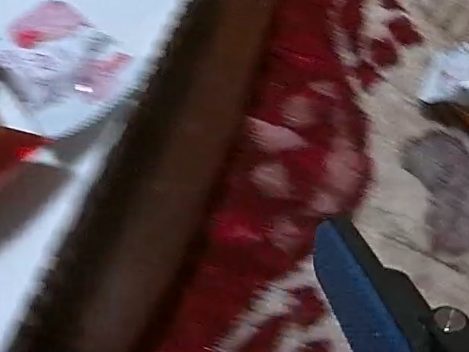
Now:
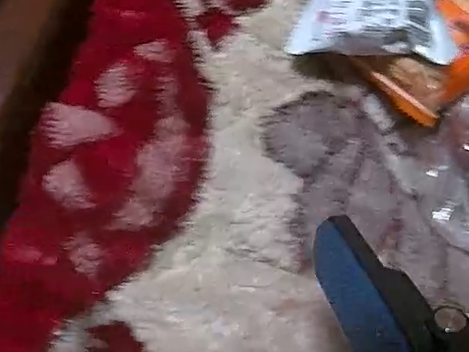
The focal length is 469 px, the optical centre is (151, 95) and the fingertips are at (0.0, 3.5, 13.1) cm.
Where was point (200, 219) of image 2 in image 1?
[367, 211]
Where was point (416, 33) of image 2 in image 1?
out of view
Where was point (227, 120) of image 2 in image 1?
[379, 143]
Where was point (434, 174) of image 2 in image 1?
out of view
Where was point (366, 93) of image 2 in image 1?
[466, 135]
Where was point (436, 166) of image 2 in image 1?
out of view
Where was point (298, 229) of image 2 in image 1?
[432, 223]
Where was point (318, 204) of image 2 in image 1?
[443, 208]
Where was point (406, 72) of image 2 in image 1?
out of view
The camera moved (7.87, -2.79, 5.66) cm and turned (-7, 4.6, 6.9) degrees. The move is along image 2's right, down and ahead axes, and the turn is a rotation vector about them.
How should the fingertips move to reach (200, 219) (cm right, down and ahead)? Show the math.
Same point in image 1: (367, 211)
Lens distortion: too large to triangulate
Depth: about 17.5 cm
Right of the camera: about 1.9 cm
Down from the camera: about 4.8 cm
Offset = (right, down, depth) - fingertips = (1.9, 4.8, 17.5) - (0.0, 3.5, 13.1) = (1.9, 1.3, 4.4) cm
Between the fingers? no
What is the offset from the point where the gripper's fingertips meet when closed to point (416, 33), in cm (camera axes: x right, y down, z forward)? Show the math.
Same point in image 1: out of view, so can't triangulate
Depth: about 17.9 cm
Right of the camera: about 11.5 cm
Down from the camera: about -2.7 cm
Offset = (right, down, depth) - fingertips = (11.5, -2.7, 17.9) - (0.0, 3.5, 13.1) = (11.5, -6.2, 4.8) cm
Between the fingers? no
